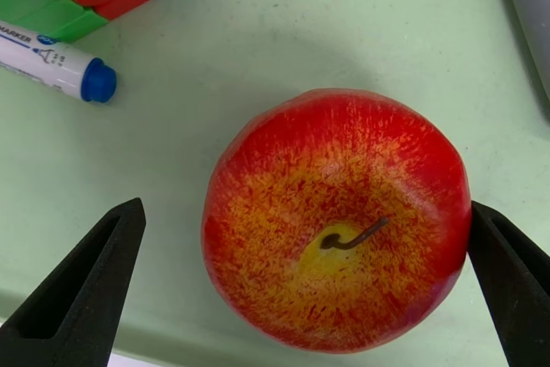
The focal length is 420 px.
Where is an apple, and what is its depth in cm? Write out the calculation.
Position in the image: (336, 219)
Edges: (205, 202), (468, 238)
Apparent span = √((468 − 205)² + (238 − 202)²) = 265 px
Physical span ≈ 6.9 cm
Depth = focal length × physical span ÷ apparent span = 420 × 6.9 ÷ 265 = 10.9 cm
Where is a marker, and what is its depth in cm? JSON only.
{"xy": [24, 52], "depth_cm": 13.8}
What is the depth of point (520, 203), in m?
0.171
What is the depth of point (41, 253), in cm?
17.6
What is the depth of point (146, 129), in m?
0.161
